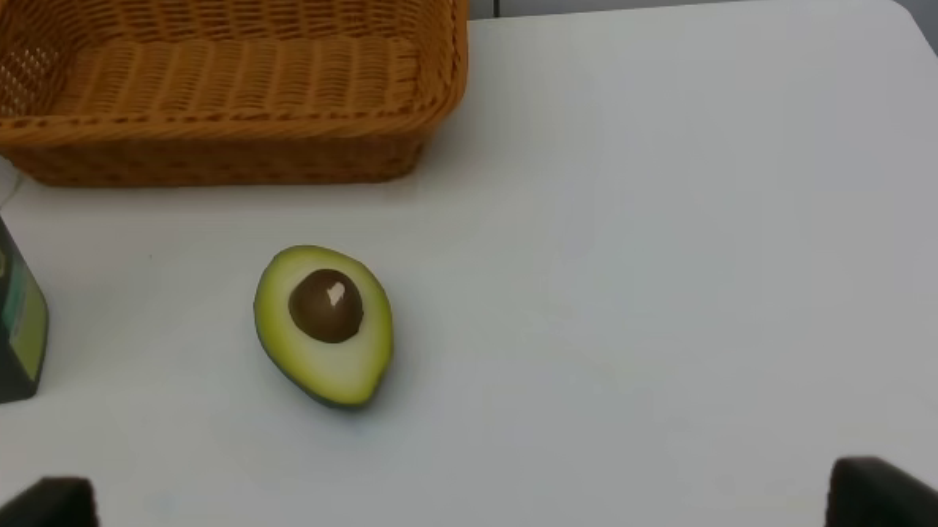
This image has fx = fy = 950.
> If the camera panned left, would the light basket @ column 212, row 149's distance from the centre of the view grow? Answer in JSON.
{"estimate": "no"}
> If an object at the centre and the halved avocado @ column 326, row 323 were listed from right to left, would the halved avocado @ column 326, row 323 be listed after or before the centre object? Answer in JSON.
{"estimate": "after"}
